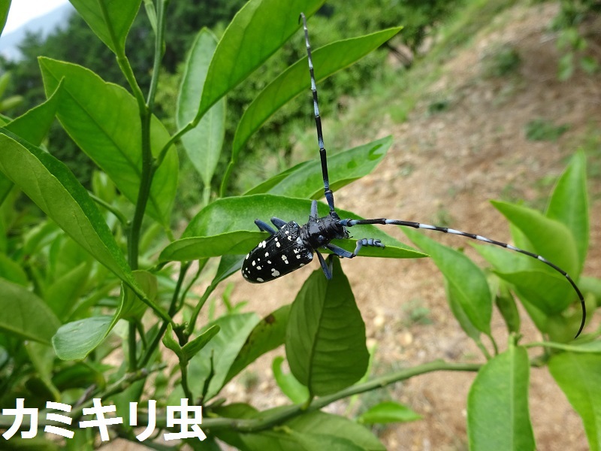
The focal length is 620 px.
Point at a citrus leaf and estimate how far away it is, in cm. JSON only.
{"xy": [300, 80], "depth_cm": 16.6}
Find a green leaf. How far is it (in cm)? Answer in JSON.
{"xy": [287, 212], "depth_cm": 14.3}
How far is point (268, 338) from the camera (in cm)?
18.8
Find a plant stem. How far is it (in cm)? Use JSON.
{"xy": [259, 420], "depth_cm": 17.6}
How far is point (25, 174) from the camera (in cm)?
12.1
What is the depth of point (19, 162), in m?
0.12
